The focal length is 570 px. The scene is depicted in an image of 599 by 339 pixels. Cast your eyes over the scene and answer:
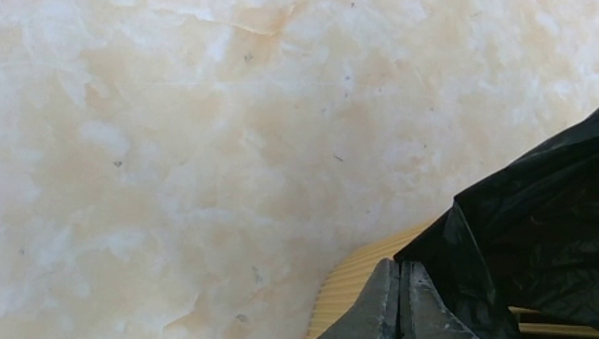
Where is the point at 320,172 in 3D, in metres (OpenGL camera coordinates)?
(0.015, -0.002, -0.367)

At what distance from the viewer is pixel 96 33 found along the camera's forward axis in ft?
1.13

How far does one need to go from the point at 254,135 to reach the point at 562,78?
0.878 ft

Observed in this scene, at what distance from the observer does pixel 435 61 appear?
412mm

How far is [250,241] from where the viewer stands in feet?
1.13

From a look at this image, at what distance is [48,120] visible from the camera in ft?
1.07

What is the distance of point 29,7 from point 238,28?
11.1 cm

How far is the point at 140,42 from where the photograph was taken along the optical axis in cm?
35.1

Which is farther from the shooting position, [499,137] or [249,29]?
[499,137]

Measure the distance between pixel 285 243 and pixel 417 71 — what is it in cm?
15.9

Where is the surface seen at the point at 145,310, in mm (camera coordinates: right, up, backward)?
(-81, -76, -320)

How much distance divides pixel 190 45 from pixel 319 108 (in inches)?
3.38

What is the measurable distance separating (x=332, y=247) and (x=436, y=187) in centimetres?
9.0

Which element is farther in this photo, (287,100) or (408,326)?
(287,100)

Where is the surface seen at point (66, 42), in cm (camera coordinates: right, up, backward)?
(-12.4, 6.8, -33.9)

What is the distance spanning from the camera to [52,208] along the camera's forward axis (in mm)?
318

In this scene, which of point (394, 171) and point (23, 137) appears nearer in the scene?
point (23, 137)

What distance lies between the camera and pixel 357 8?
1.315 ft

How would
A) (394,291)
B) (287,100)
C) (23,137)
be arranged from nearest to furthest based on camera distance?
(394,291) → (23,137) → (287,100)

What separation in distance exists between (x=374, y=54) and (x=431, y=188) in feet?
0.33

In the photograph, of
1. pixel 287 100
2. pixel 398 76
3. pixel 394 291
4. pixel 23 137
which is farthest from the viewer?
pixel 398 76

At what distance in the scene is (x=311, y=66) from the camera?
0.38 metres

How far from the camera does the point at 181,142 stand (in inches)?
13.59
